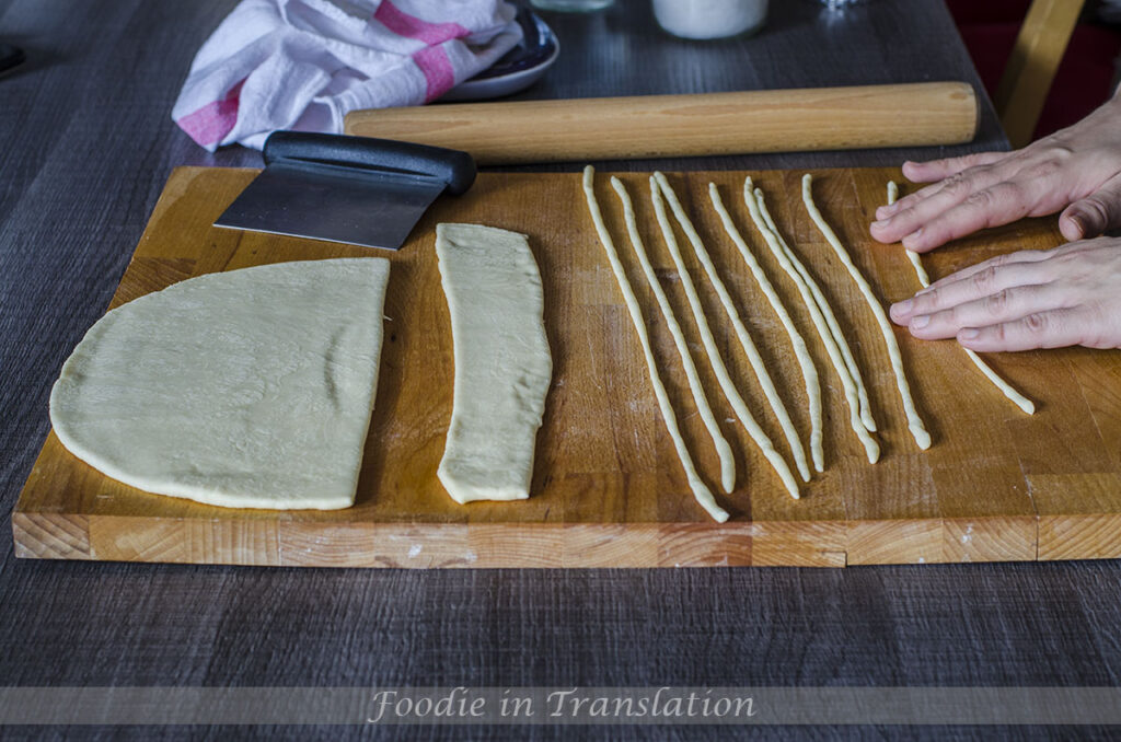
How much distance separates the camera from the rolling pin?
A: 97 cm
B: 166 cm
A
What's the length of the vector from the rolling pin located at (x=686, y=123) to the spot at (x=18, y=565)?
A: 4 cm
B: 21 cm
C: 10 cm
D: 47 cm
D
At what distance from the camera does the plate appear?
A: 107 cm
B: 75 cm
A
